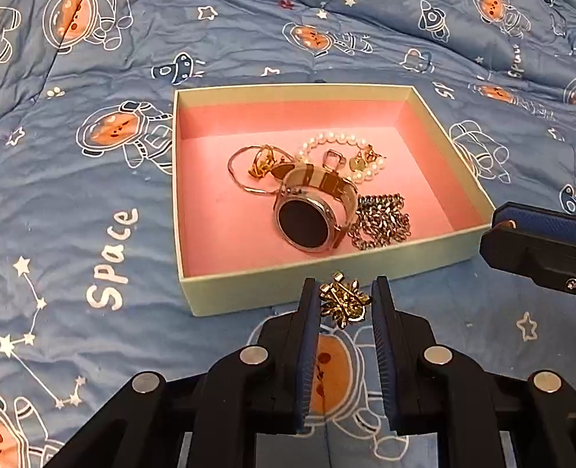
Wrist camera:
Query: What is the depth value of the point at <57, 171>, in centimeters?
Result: Approximately 23.9 cm.
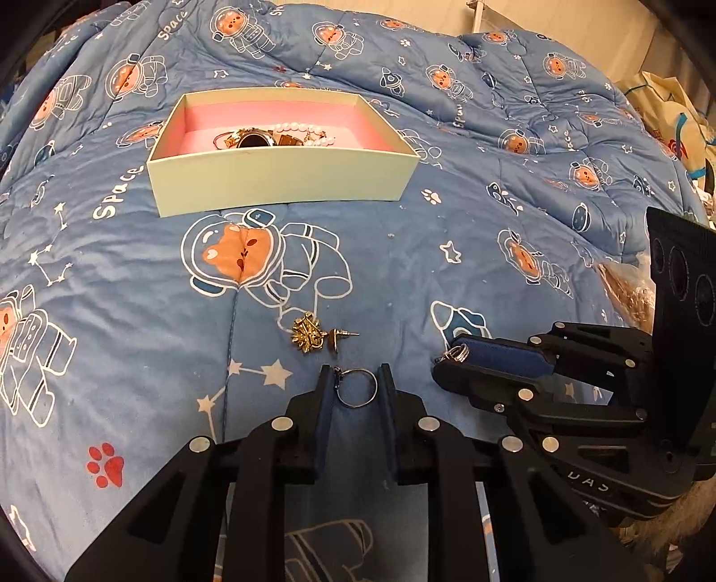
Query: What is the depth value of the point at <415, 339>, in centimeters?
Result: Approximately 14.7 cm.
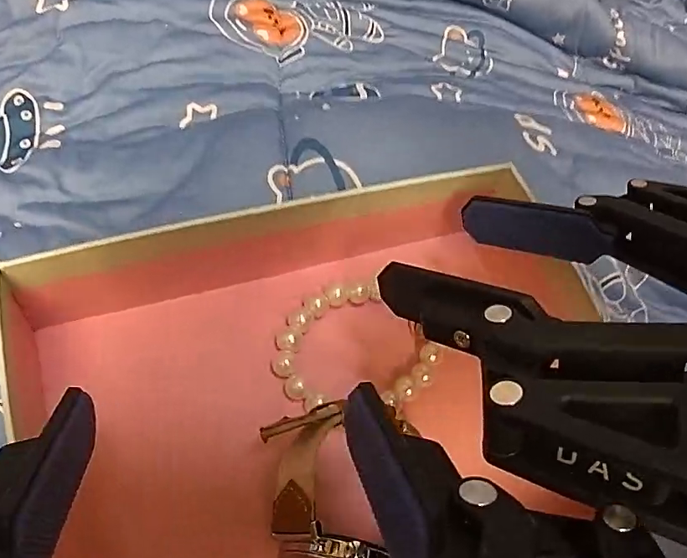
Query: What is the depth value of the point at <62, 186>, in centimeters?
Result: Approximately 20.3 cm.
